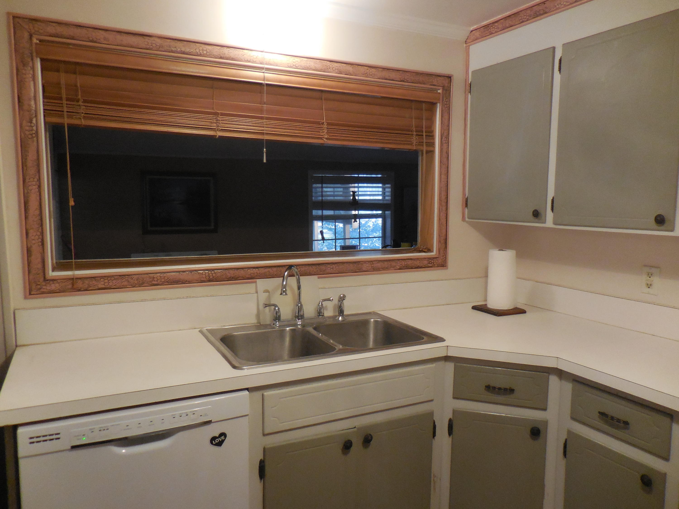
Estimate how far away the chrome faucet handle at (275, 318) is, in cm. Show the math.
Endpoints: (266, 303), (277, 326)
Actual size ≈ 10.9 cm
Size in pixels = √((277 - 266)² + (326 - 303)²) = 25 px
Focal length ≈ 490 px
Depth = focal length · actual size / size in pixels = 490 · 10.9 / 25 = 213.6 cm
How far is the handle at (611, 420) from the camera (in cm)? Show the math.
Endpoints: (598, 414), (629, 426)
Actual size ≈ 10.6 cm
Size in pixels = √((629 - 598)² + (426 - 414)²) = 33 px
Depth = focal length · actual size / size in pixels = 490 · 10.6 / 33 = 157.4 cm
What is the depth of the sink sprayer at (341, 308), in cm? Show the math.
Endpoints: (341, 293), (340, 320)
Actual size ≈ 12.2 cm
Size in pixels = √((341 - 340)² + (320 - 293)²) = 27 px
Depth = focal length · actual size / size in pixels = 490 · 12.2 / 27 = 221.4 cm
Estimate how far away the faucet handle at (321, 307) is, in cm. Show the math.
Endpoints: (329, 297), (318, 317)
Actual size ≈ 10.3 cm
Size in pixels = √((329 - 318)² + (317 - 297)²) = 23 px
Depth = focal length · actual size / size in pixels = 490 · 10.3 / 23 = 219.4 cm
